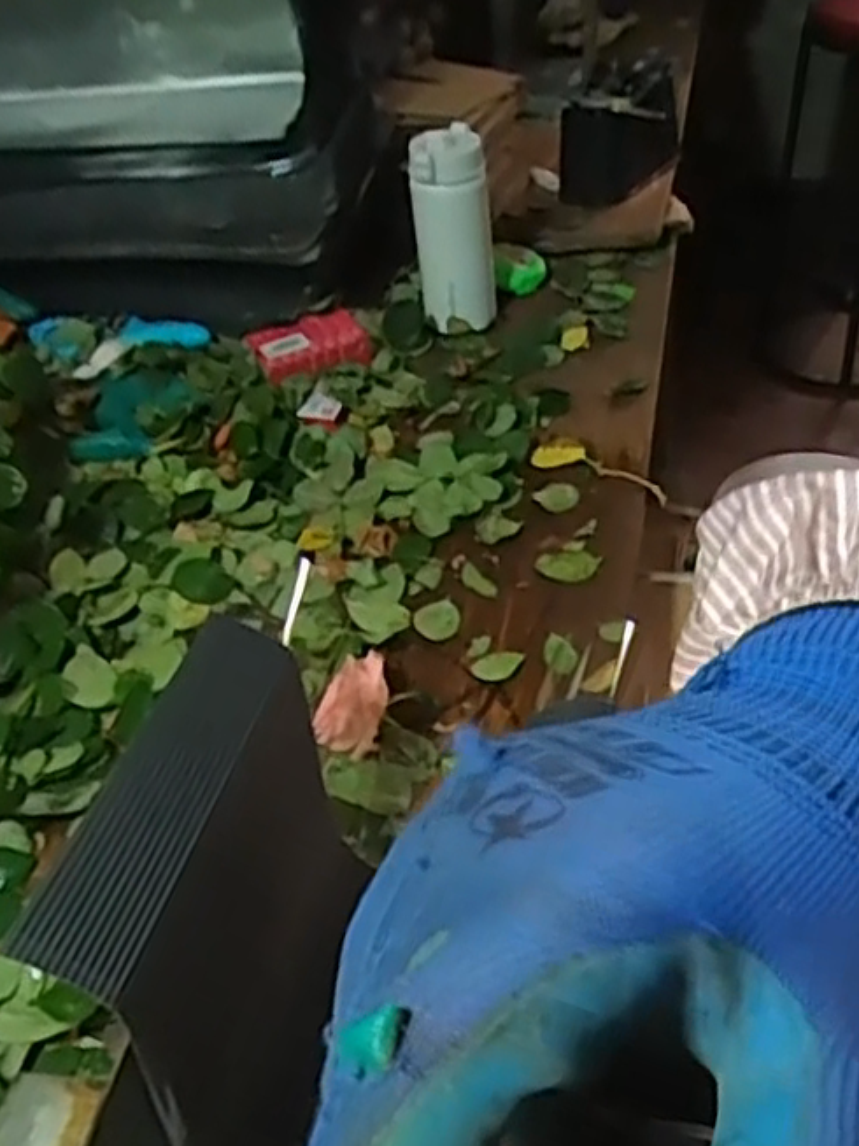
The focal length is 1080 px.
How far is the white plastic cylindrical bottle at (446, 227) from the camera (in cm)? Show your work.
Edges: (452, 121), (472, 330)
Physical size ≈ 20.2 cm
Apparent size = √((472 − 452)² + (330 − 121)²) = 210 px
Distance from the camera = focal length × physical size / apparent size = 1080 × 20.2 / 210 = 103.9 cm
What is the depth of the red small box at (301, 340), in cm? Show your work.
Edges: (255, 356), (368, 332)
Physical size ≈ 11.1 cm
Apparent size = √((368 − 255)² + (356 − 332)²) = 116 px
Distance from the camera = focal length × physical size / apparent size = 1080 × 11.1 / 116 = 103.3 cm
